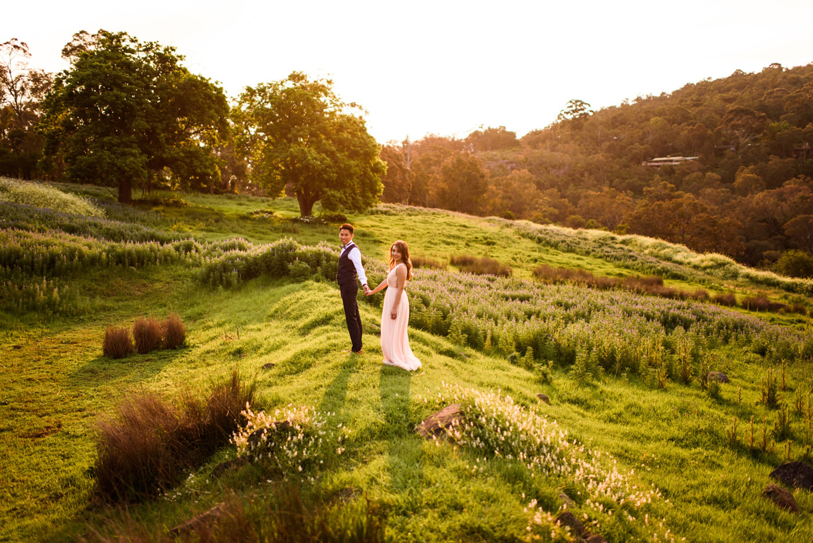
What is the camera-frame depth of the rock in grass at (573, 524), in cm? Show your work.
Edges: (559, 514), (587, 535)
Real size across the view ~ 31.3 cm
Size in the image = sqrt((587 - 559)**2 + (535 - 514)**2) = 35 px
Focal length ~ 390 px
Depth = focal length * real size / size in the image = 390 * 31.3 / 35 = 348.8 cm
